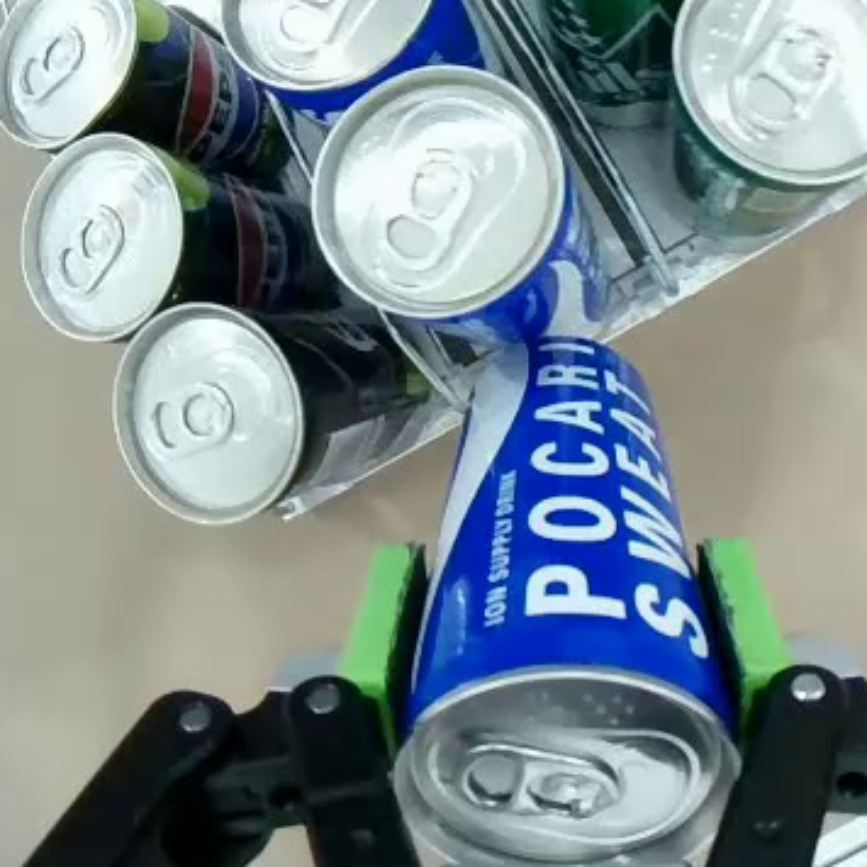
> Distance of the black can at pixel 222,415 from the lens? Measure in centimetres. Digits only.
19.4
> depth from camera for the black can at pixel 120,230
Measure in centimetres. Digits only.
19.7
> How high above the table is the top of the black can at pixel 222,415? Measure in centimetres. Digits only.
12.7
